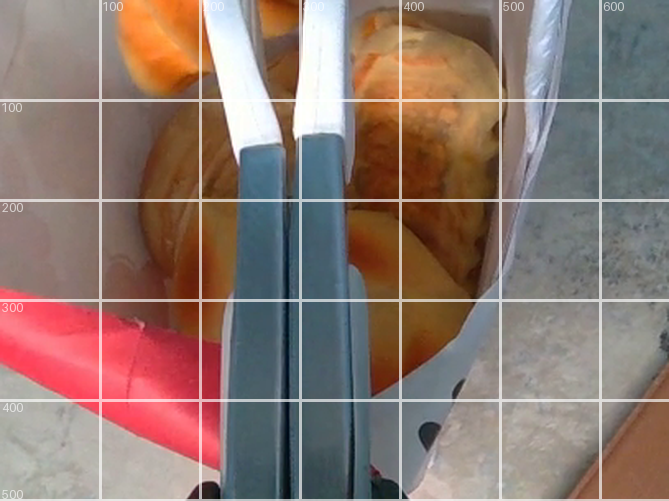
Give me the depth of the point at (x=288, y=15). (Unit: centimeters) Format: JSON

{"answer_cm": 16.3}

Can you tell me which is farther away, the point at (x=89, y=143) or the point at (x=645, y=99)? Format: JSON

{"answer": "point at (x=645, y=99)"}

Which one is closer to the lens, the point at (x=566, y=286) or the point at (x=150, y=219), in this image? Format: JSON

{"answer": "point at (x=150, y=219)"}

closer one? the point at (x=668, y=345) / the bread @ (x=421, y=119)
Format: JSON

{"answer": "bread @ (x=421, y=119)"}

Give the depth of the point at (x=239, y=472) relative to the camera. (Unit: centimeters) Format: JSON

{"answer_cm": 8.3}

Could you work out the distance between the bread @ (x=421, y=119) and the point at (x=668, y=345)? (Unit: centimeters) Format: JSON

{"answer_cm": 19.0}

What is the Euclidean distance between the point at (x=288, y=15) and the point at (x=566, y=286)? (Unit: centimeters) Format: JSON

{"answer_cm": 24.7}

